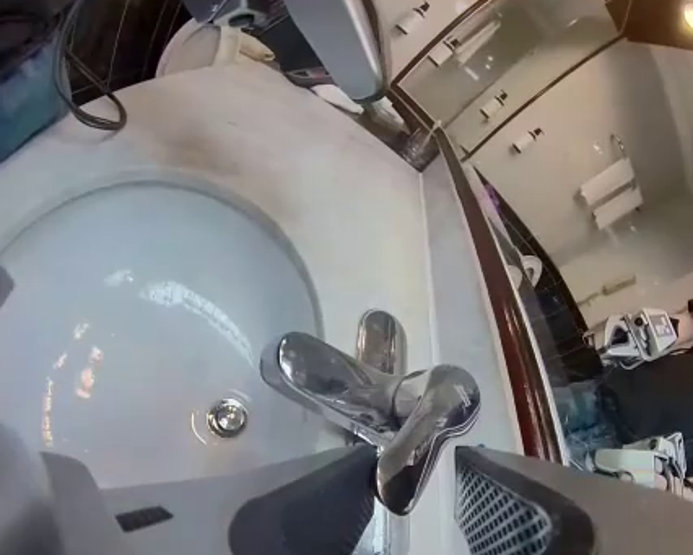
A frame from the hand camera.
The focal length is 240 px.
Find the depth of pixel (523, 178). Answer in centimeters. A rough figure will do. Write numbers in words. -> One hundred fifteen centimetres
In this picture, how far from the camera is pixel (617, 310) in centimeters? A rough figure will do. Write numbers in words. -> Ninety-one centimetres
Depth estimate for pixel (316, 191), please. Answer in centimeters. A rough figure will do. Write numbers in words. -> Forty centimetres
Which is nearer to us in this shot, pixel (537, 227) or pixel (347, 287)? -> Pixel (347, 287)
I want to know how far pixel (335, 217) is from the camera. Answer in centimeters. A rough figure will do. Write numbers in words. -> Thirty-eight centimetres
Tell me the distance between the camera and pixel (640, 327). Answer in centimeters. A rough figure will do. Write numbers in words. -> Twenty-four centimetres
